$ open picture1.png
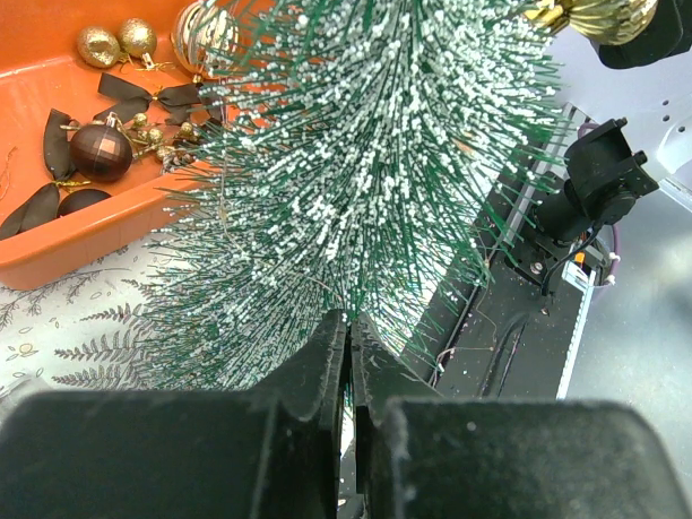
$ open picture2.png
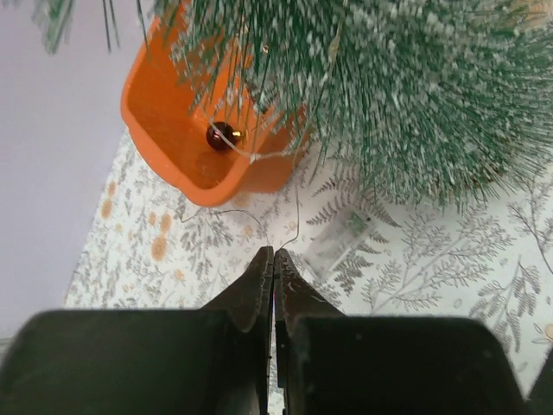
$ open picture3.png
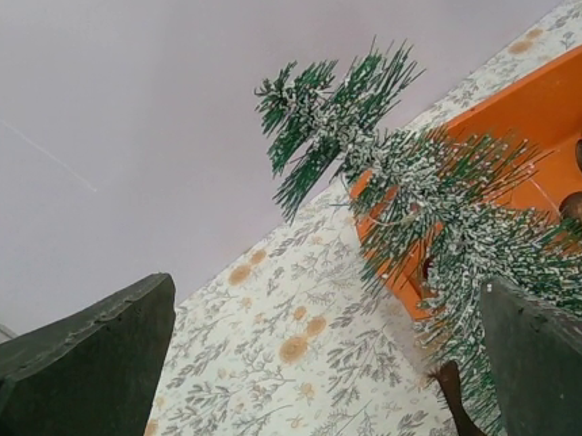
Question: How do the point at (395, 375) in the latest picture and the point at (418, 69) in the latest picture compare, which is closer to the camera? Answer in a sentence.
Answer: That would be the point at (395, 375) in the latest picture.

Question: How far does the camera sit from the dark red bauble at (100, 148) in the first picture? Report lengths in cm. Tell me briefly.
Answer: 37.0 cm.

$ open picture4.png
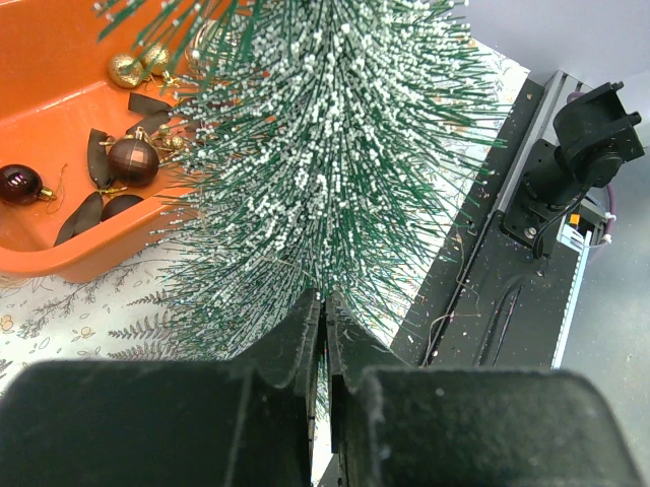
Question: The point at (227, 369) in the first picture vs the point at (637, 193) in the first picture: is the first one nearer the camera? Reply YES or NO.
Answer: YES

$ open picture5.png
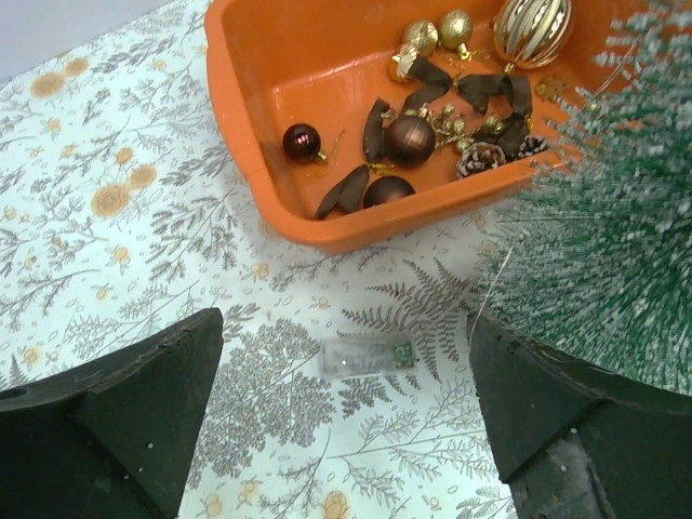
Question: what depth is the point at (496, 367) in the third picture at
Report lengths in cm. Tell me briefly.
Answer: About 13.0 cm.

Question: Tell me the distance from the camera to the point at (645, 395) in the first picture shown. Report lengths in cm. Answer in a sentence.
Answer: It's 48.2 cm away.

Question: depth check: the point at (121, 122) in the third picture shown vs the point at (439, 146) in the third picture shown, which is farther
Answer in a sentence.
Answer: My answer is the point at (121, 122) in the third picture shown.

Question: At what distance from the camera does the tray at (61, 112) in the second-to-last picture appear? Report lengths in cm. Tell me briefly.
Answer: Roughly 44.0 cm from the viewpoint.

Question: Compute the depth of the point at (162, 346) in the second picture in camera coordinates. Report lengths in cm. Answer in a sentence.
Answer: It's about 3.2 cm away.

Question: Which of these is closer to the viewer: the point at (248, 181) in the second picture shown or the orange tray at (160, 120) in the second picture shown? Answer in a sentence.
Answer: I'd say the point at (248, 181) in the second picture shown.

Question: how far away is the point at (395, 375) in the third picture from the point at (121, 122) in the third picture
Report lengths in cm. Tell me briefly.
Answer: Best guess: 47.0 cm.

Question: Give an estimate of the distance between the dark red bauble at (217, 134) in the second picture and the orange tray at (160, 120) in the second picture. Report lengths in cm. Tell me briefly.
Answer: About 9.2 cm, straight-line.

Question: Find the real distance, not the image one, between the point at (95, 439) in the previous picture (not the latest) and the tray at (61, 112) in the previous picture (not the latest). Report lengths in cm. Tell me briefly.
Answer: Looks like 52.3 cm.

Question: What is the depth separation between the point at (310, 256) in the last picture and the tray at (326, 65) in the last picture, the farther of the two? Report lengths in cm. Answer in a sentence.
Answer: That's about 7.0 cm.

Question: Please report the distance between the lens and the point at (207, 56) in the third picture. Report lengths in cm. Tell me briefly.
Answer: Close to 71.5 cm.

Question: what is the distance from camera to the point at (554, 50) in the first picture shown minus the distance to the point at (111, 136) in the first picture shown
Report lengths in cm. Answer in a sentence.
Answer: Depth difference is 34.0 cm.

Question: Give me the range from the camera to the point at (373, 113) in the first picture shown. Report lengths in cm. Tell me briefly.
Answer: 11.7 cm.

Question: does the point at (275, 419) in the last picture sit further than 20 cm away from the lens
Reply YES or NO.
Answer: YES

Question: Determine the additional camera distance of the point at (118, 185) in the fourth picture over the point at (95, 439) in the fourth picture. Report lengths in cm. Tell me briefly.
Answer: Approximately 37.5 cm.

